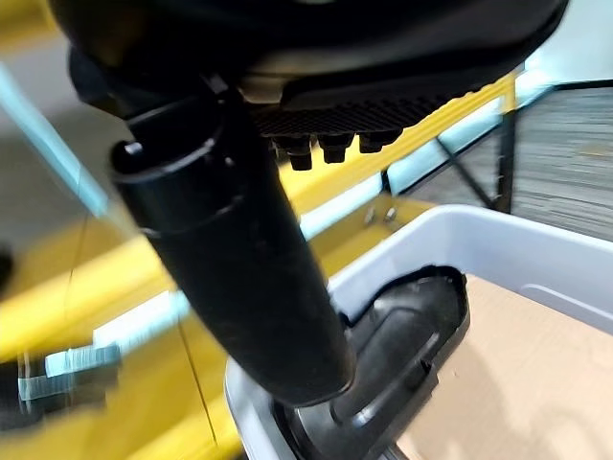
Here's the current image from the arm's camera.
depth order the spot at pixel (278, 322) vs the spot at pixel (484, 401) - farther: the spot at pixel (484, 401)
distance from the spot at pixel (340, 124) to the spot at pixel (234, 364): 325 mm
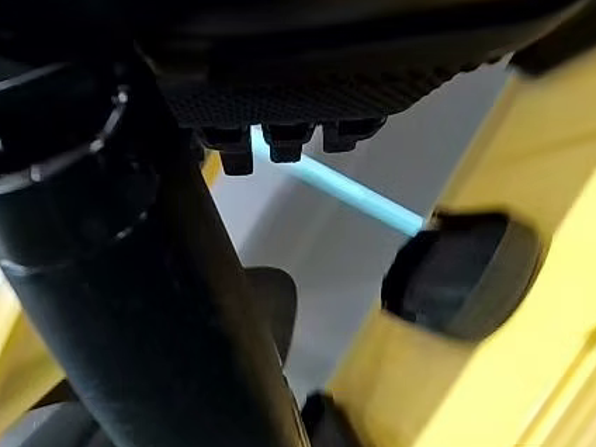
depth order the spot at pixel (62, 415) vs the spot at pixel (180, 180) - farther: the spot at pixel (62, 415)
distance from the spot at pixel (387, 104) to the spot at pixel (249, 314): 45 mm
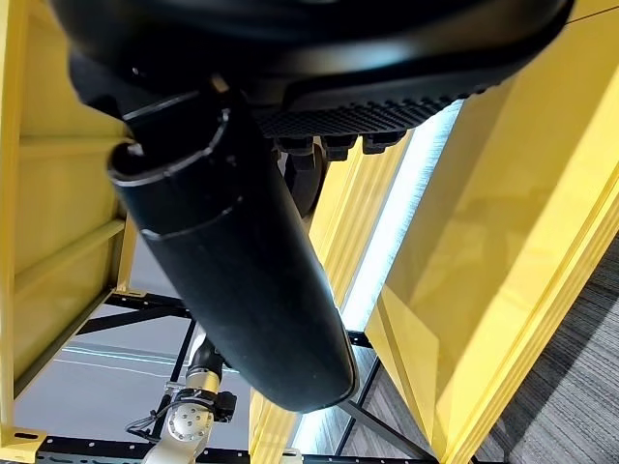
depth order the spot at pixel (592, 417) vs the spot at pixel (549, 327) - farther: the spot at pixel (592, 417)
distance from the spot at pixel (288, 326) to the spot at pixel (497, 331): 531 mm
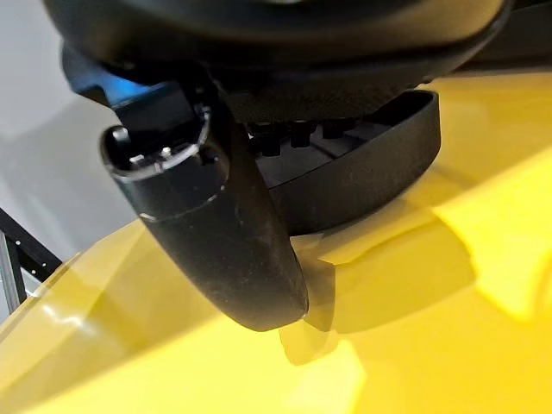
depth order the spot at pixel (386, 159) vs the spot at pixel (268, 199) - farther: the spot at pixel (386, 159)
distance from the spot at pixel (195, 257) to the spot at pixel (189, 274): 8 mm
